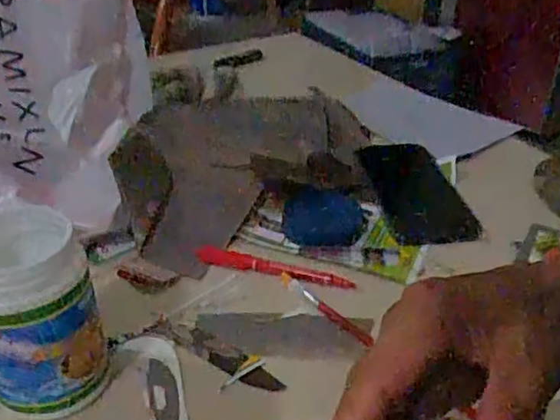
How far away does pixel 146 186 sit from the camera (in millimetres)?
558

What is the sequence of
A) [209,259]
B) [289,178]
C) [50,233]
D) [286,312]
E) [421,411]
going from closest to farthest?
[421,411] < [50,233] < [286,312] < [209,259] < [289,178]

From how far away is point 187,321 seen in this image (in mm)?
437

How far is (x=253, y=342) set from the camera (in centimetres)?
42.4

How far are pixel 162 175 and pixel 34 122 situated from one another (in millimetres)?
155

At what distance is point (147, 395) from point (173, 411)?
0.020 metres

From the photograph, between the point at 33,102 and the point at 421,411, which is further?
the point at 33,102

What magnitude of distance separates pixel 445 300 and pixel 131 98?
17.97 inches

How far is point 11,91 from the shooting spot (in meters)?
0.609

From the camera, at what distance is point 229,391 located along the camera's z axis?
1.266 ft

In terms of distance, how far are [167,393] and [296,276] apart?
14.6cm

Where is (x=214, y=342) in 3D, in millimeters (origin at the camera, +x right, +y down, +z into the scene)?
(-45, 92, 421)

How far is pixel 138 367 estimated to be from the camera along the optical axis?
39.4 centimetres

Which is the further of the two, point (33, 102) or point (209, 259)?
point (33, 102)

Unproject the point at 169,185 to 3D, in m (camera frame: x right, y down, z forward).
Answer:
(-0.101, -0.022, 0.565)

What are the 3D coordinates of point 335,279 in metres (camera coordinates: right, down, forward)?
(0.044, 0.055, 0.482)

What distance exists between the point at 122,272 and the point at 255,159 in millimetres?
189

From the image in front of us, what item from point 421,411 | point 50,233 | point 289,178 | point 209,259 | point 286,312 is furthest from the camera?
point 289,178

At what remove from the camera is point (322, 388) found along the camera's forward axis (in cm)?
39.3

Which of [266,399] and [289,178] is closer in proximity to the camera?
[266,399]

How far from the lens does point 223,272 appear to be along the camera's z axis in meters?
0.483

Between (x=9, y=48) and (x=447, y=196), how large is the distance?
0.441m

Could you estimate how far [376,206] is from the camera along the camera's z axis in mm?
571
